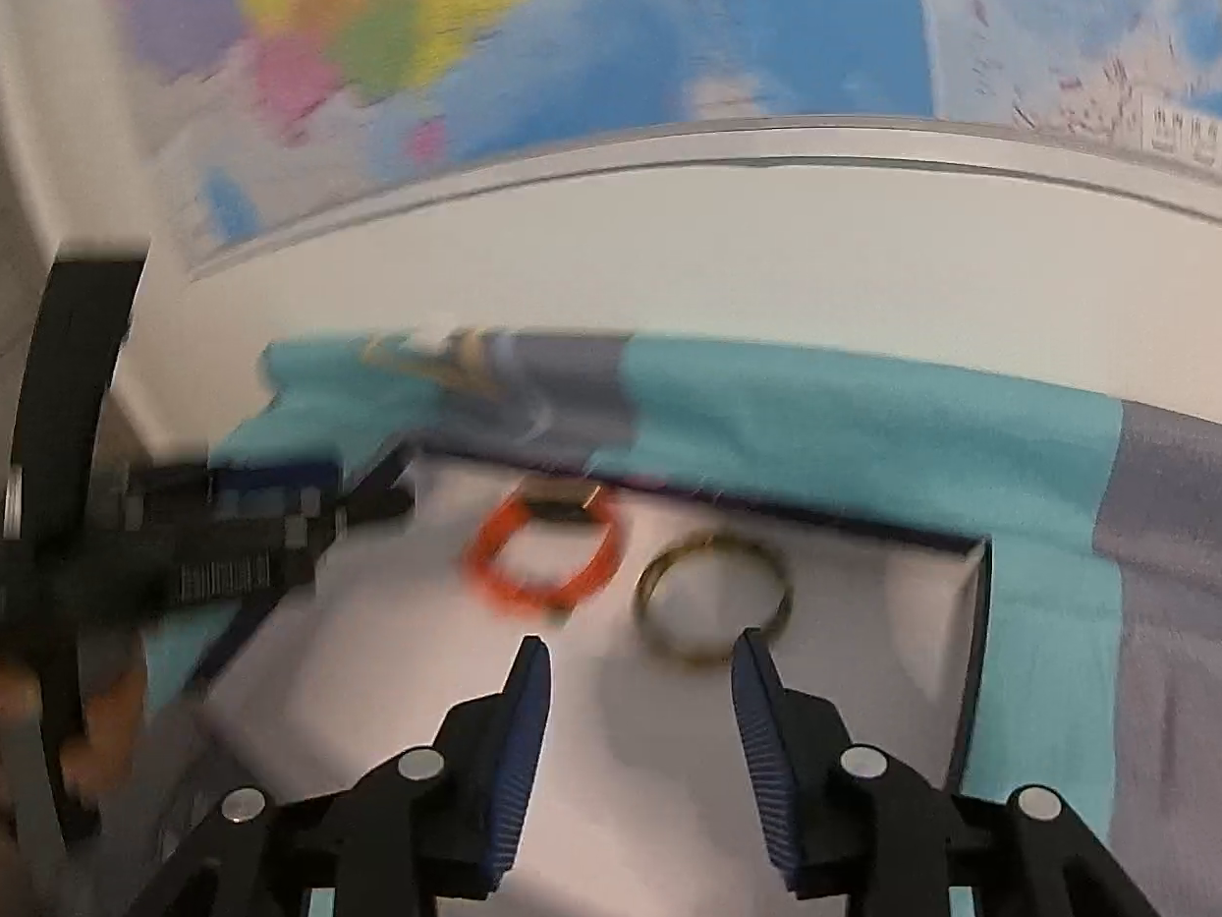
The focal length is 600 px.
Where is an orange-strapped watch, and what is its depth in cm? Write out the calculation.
Position in the image: (538, 499)
Opposite edges: (495, 603), (608, 490)
Apparent size = sqrt((608 - 495)^2 + (603 - 490)^2) = 160 px
Real size ≈ 6.9 cm
Distance from the camera = focal length * real size / apparent size = 600 * 6.9 / 160 = 25.9 cm
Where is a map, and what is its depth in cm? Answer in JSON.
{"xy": [342, 60], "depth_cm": 26.9}
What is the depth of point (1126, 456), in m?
0.20
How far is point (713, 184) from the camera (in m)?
0.25
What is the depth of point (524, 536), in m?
0.28
